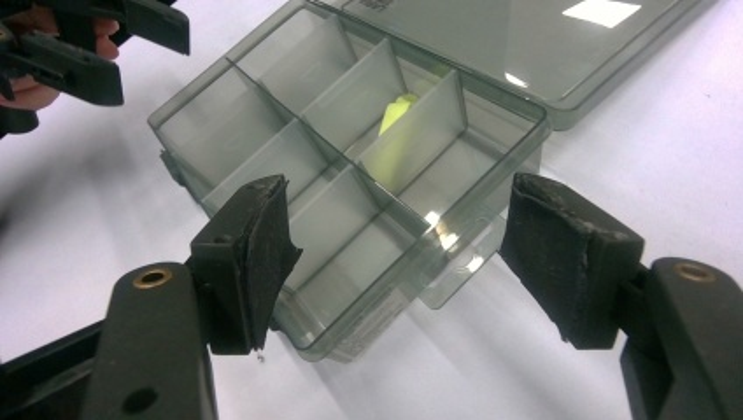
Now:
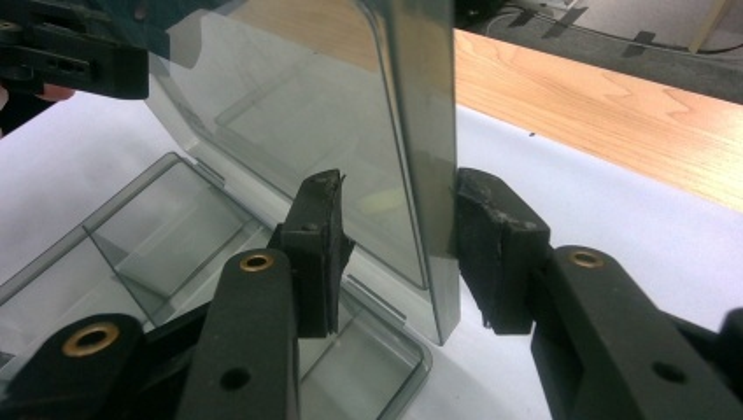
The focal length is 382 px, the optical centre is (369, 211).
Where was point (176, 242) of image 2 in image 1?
[303, 68]
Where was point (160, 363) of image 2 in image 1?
on the gripper
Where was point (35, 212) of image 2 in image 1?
[175, 79]
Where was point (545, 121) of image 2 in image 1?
out of view
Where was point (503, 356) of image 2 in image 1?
[618, 150]
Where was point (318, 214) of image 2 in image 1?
on the gripper
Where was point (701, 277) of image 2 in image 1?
out of view
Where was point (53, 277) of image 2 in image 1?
[203, 102]
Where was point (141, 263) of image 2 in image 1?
[276, 81]
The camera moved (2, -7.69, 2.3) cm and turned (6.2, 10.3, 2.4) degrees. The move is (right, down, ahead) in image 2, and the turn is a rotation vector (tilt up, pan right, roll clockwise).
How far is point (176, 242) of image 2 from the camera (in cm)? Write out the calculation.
Match in image 1: (303, 68)
Lens distortion: small
Corrected for the turn = (303, 68) rotated by (-6.2, -10.3, -2.4) degrees = (227, 112)
Disparity in y = 112 - 242 = -130 px
Pixels from centre = 112 - 211 = -99 px
Depth = (focal length * move down - pixels from centre * move ahead) / disparity = (382 * (-7.69) - (-99) * 2.3) / (-130) = (-2937.58 - (-227.7)) / (-130) = -2709.88 / (-130) = 20.8 cm
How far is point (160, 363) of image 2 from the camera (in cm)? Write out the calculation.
Match in image 1: it moves with the camera, so can't triangulate
Depth by eye ≈ 6.4 cm
